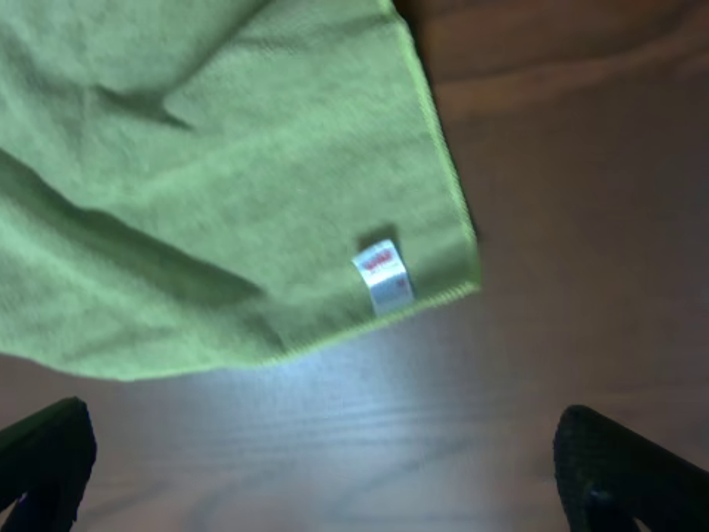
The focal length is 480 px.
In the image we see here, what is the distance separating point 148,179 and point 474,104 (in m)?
0.158

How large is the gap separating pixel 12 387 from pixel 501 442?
0.976ft

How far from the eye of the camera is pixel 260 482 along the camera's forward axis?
0.303 metres

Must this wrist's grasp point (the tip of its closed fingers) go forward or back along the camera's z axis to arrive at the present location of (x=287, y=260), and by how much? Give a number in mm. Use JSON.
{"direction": "forward", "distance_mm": 150}

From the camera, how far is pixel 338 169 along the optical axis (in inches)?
8.91

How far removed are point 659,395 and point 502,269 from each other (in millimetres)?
118

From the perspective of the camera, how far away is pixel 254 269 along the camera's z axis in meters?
0.247

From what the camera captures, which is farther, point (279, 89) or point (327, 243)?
point (327, 243)

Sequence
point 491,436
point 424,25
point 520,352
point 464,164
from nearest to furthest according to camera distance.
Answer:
point 424,25, point 464,164, point 520,352, point 491,436

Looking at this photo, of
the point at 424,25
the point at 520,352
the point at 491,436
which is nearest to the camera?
the point at 424,25

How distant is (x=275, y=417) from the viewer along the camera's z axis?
283 mm

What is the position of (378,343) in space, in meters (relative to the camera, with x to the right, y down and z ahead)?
(0.013, 0.042, 0.263)

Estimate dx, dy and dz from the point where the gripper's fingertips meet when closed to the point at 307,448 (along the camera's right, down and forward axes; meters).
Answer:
(-0.022, 0.077, 0.197)

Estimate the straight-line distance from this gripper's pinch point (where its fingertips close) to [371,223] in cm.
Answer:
15.3

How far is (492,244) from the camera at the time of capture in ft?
0.789

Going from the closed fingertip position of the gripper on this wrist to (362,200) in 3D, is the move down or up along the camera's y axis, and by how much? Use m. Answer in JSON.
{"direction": "up", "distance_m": 0.066}

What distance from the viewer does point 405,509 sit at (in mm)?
309

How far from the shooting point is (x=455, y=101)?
8.47 inches

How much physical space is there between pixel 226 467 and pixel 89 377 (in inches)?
4.00

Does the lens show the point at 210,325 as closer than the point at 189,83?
No

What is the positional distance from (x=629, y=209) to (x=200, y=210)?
20.6cm

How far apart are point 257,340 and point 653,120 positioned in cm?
21.0

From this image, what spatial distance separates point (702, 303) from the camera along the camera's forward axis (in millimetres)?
252

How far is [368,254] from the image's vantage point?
241mm

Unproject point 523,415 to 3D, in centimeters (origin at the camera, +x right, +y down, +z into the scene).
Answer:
(9.6, 8.5, 28.0)

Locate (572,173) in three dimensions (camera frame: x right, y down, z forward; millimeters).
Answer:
(100, -43, 227)

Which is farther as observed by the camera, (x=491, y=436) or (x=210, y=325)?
(x=491, y=436)
